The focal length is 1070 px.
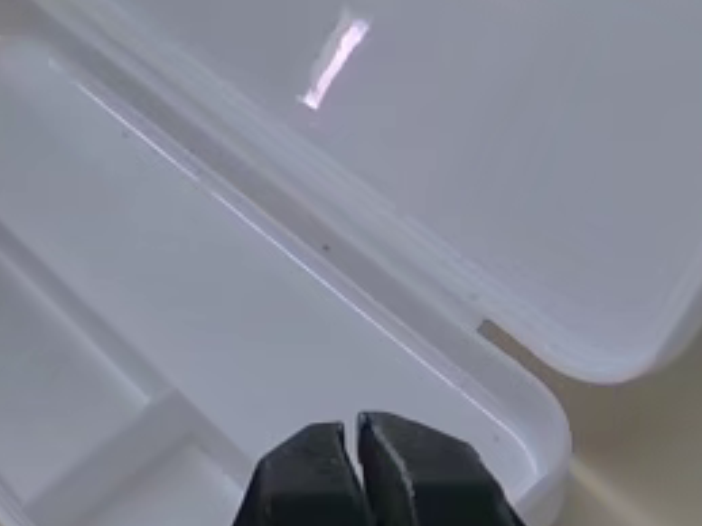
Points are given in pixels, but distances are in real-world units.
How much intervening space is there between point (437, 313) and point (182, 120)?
3.50 inches

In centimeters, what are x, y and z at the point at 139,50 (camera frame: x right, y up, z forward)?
(-5.7, 5.7, 29.0)

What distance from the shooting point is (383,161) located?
24.4 centimetres

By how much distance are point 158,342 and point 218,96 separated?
0.071 meters

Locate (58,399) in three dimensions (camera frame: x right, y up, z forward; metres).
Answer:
(-0.064, -0.030, 0.228)

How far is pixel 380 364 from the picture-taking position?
0.763 feet

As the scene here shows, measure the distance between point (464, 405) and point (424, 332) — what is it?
1.9 centimetres

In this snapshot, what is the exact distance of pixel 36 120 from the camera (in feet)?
0.942

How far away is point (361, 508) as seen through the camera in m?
0.076

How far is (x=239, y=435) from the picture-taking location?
220 mm

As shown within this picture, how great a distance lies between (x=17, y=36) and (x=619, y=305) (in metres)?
0.194

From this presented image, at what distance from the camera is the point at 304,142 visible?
10.11 inches

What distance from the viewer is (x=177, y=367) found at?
23.2 centimetres

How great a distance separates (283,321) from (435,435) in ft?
0.510

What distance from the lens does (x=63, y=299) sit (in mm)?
247

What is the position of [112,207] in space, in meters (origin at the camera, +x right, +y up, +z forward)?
(-0.060, 0.014, 0.265)

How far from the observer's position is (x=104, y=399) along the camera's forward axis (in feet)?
0.747

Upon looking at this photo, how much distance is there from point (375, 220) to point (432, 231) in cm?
1.5
